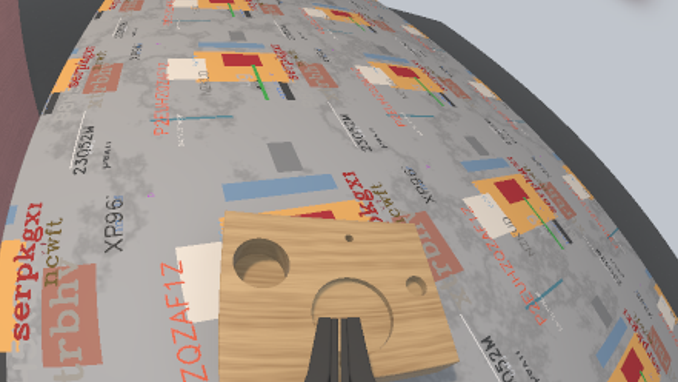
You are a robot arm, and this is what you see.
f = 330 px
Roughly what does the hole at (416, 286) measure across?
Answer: 0.01 meters
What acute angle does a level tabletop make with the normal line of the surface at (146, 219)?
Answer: 90 deg
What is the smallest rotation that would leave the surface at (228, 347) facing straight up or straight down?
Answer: 1 deg
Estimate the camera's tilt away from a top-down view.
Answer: 47 deg
